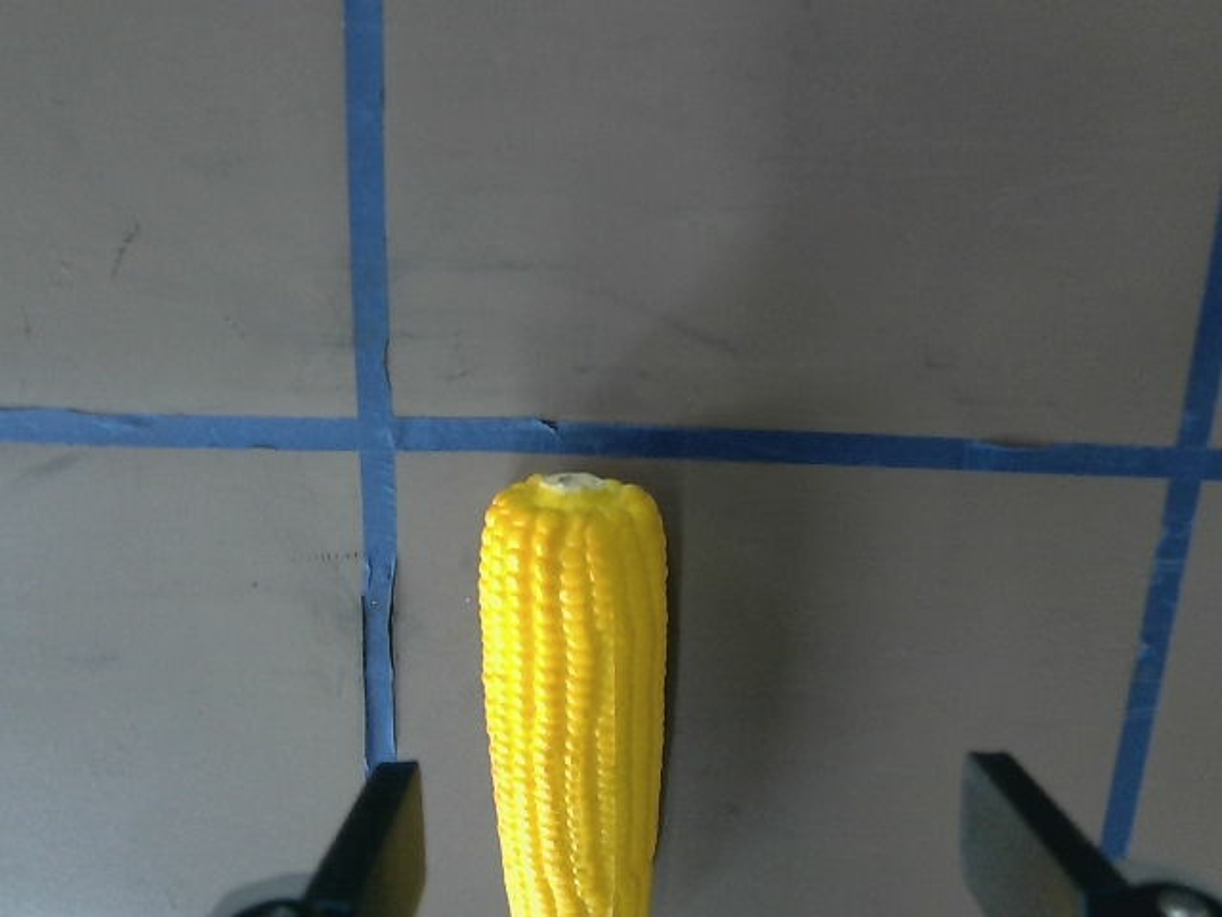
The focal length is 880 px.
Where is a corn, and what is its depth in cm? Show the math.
Location: (575, 543)
Edges: (485, 695), (661, 695)
Apparent size = 661 - 485 = 176 px
Physical size ≈ 4.8 cm
Distance from the camera = focal length * physical size / apparent size = 880 * 4.8 / 176 = 24.0 cm
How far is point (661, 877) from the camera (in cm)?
29.6
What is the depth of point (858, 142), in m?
0.24
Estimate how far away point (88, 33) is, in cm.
23.9
